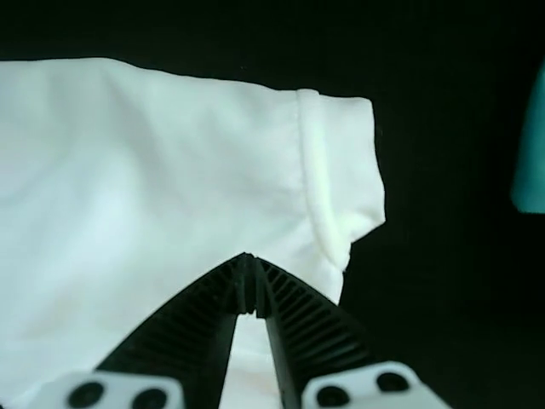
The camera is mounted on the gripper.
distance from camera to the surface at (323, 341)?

~8.9 centimetres

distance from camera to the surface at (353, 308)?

~18.8 centimetres

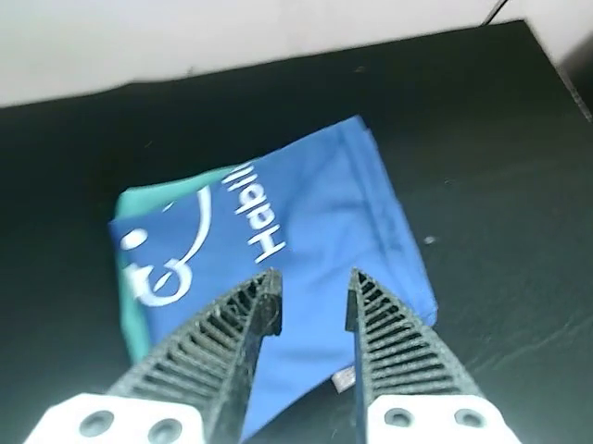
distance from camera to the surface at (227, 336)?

~10.3 centimetres

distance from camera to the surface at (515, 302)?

~32.3 centimetres

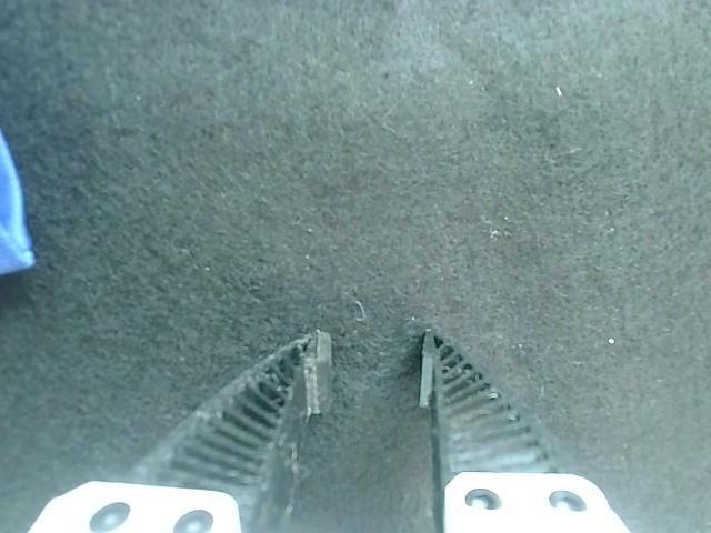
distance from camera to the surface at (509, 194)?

~13.7 centimetres

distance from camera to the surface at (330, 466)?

~13.8 centimetres

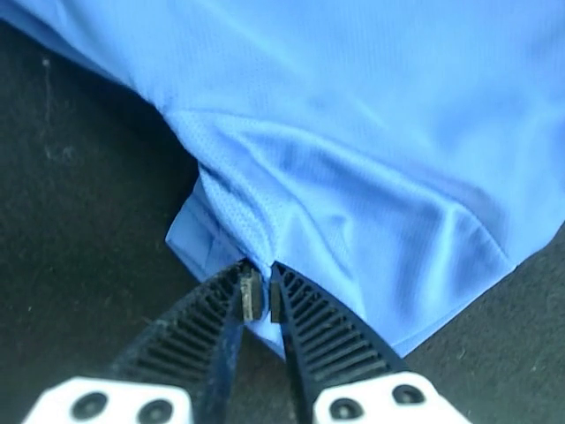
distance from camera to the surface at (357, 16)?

~13.8 centimetres

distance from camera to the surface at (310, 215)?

~14.7 centimetres

